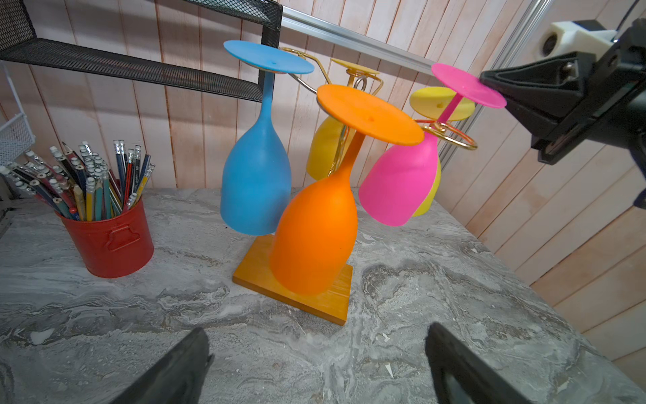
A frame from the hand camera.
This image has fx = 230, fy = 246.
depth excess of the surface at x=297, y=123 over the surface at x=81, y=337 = 31.2 cm.
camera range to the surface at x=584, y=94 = 18.7 cm.
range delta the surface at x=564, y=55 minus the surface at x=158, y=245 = -20.9 cm.
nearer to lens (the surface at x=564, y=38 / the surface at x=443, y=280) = The surface at x=564, y=38.
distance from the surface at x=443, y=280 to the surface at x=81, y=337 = 67.6 cm.
